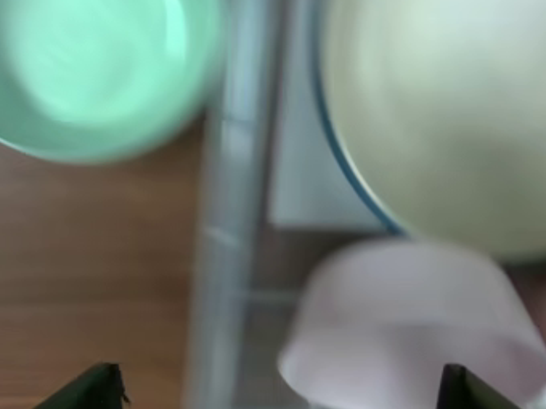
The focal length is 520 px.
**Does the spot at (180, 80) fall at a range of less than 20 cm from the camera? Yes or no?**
No.

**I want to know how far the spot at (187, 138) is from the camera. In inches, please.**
Around 10.5 in.

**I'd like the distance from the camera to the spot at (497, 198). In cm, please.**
Around 27.0 cm.

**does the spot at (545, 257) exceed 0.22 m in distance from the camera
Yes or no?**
Yes.

